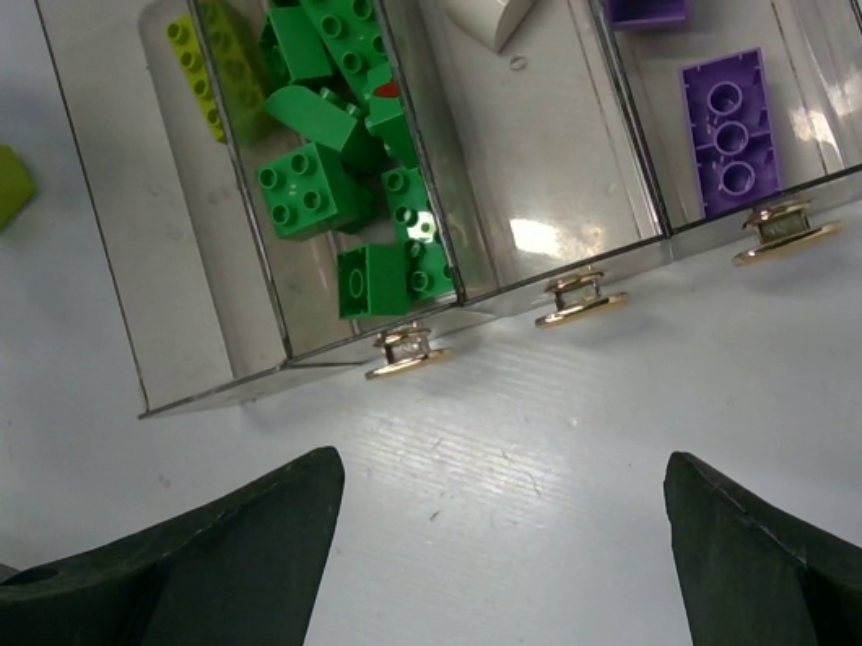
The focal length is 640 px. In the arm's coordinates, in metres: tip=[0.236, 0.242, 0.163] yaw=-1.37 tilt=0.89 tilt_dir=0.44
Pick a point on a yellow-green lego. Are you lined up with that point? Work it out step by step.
Yellow-green lego: pixel (13, 187)
Where the gripper would land if lowered vertically: (610, 419)
Error right in the image ≈ -0.334 m
Error up in the image ≈ 0.127 m
Image right, in the arm's axes = (cos(yaw), sin(yaw)) = (cos(-1.37), sin(-1.37)) = (0.199, -0.980)
Image up, in the arm's axes = (-sin(yaw), cos(yaw)) = (0.980, 0.199)
Move = error right × image right + error up × image up = -0.334 × (0.199, -0.980) + 0.127 × (0.980, 0.199) = (0.058, 0.353) m
New position = tip + move = (0.236, 0.242) + (0.058, 0.353) = (0.294, 0.595) m
Distance to move = √(0.058² + 0.353²) = 0.358 m
Lined up (within 0.02 m)? 0.358 ≥ 0.02, so no
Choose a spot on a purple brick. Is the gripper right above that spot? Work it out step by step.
Purple brick: pixel (726, 93)
Where the gripper would land if lowered vertically: (610, 419)
Error right in the image ≈ 0.051 m
Error up in the image ≈ 0.134 m
Image right, in the arm's axes = (cos(yaw), sin(yaw)) = (cos(-1.37), sin(-1.37)) = (0.199, -0.980)
Image up, in the arm's axes = (-sin(yaw), cos(yaw)) = (0.980, 0.199)
Move = error right × image right + error up × image up = 0.051 × (0.199, -0.980) + 0.134 × (0.980, 0.199) = (0.141, -0.023) m
New position = tip + move = (0.236, 0.242) + (0.141, -0.023) = (0.377, 0.219) m
Distance to move = √(0.141² + (-0.023)²) = 0.143 m
Lined up (within 0.02 m)? 0.143 ≥ 0.02, so no
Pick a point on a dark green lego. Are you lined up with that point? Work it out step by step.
Dark green lego: pixel (313, 196)
Where the gripper would land if lowered vertically: (610, 419)
Error right in the image ≈ -0.116 m
Error up in the image ≈ 0.096 m
Image right, in the arm's axes = (cos(yaw), sin(yaw)) = (cos(-1.37), sin(-1.37)) = (0.199, -0.980)
Image up, in the arm's axes = (-sin(yaw), cos(yaw)) = (0.980, 0.199)
Move = error right × image right + error up × image up = -0.116 × (0.199, -0.980) + 0.096 × (0.980, 0.199) = (0.071, 0.133) m
New position = tip + move = (0.236, 0.242) + (0.071, 0.133) = (0.307, 0.375) m
Distance to move = √(0.071² + 0.133²) = 0.151 m
Lined up (within 0.02 m)? 0.151 ≥ 0.02, so no
